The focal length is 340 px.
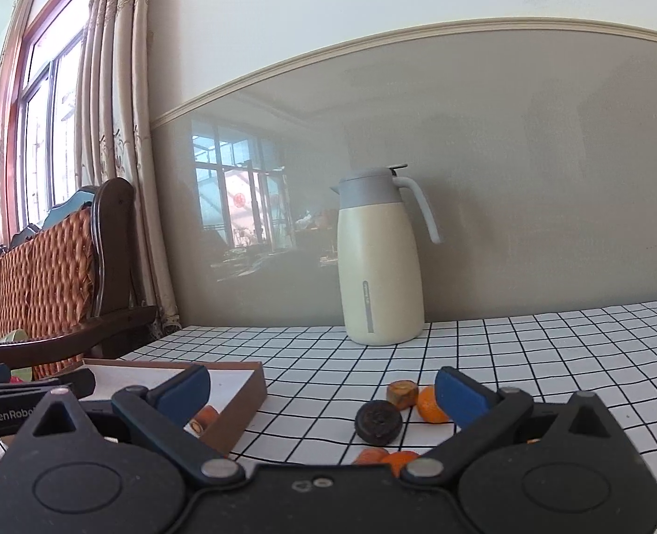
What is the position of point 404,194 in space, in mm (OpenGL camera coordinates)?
(128, 123, -573)

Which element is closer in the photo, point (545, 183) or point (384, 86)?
point (545, 183)

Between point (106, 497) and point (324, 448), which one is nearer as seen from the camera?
point (106, 497)

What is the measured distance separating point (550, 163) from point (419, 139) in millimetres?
249

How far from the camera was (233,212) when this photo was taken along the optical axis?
29.96 inches

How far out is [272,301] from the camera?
753 millimetres

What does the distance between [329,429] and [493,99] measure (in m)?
0.601

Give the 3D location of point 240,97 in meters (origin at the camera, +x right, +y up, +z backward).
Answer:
(-0.200, 0.393, -0.718)

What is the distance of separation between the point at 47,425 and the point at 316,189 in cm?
65.7

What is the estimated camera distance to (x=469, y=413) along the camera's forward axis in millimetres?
94

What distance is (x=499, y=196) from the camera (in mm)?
561

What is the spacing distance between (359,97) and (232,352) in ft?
1.756

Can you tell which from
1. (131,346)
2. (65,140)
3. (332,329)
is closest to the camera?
(332,329)

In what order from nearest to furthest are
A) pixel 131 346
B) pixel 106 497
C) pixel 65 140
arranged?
pixel 106 497 < pixel 131 346 < pixel 65 140

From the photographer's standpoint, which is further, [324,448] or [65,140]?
[65,140]

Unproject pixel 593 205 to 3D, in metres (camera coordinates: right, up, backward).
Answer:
(0.483, 0.119, -0.494)

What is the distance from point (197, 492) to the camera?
0.154 feet

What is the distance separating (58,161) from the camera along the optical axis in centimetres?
125.4

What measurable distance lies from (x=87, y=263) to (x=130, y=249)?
4.95 inches

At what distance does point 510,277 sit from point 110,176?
991 millimetres

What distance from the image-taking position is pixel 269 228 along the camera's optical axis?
0.733 m

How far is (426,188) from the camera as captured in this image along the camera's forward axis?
0.608 meters

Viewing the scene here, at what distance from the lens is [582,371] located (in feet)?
1.037
